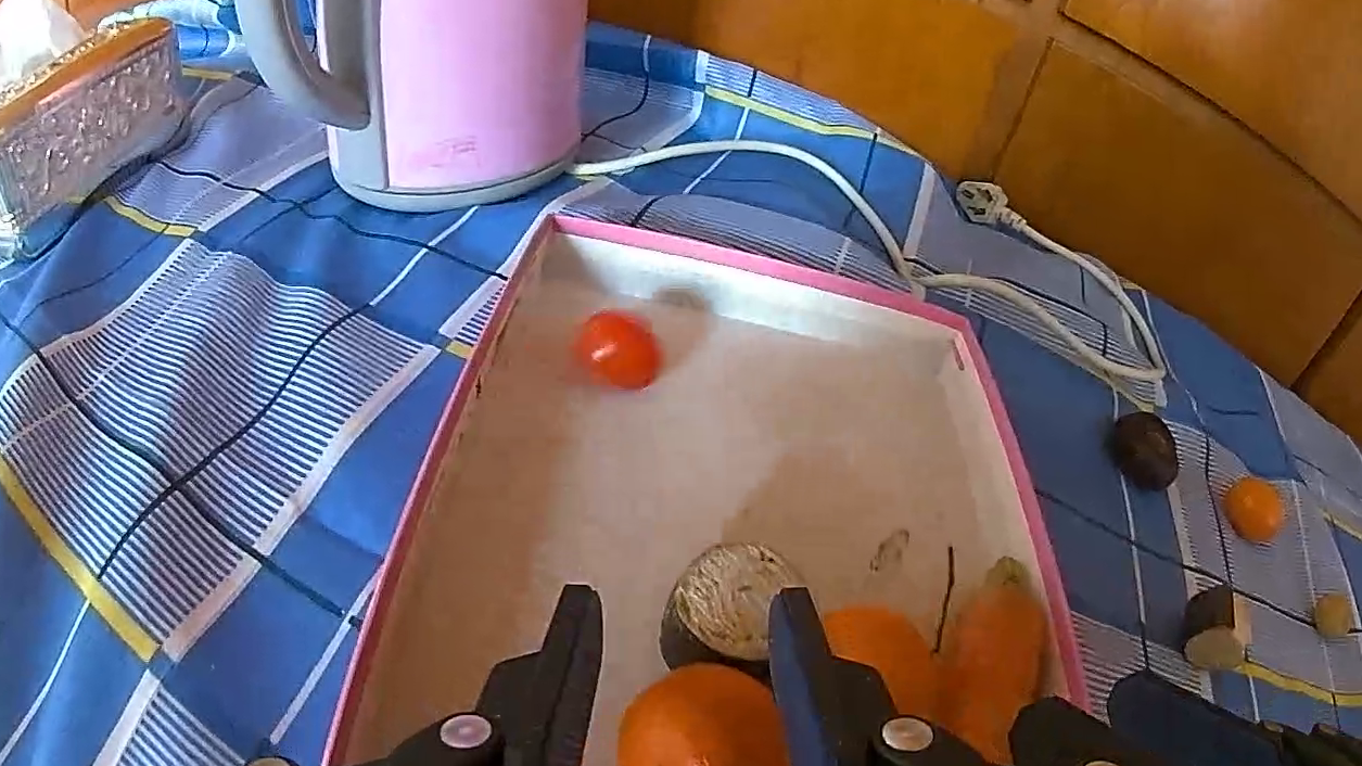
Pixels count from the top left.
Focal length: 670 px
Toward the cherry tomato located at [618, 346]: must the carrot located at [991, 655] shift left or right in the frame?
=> left
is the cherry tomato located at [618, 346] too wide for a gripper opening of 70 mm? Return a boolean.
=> false
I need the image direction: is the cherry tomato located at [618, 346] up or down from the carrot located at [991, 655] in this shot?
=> up
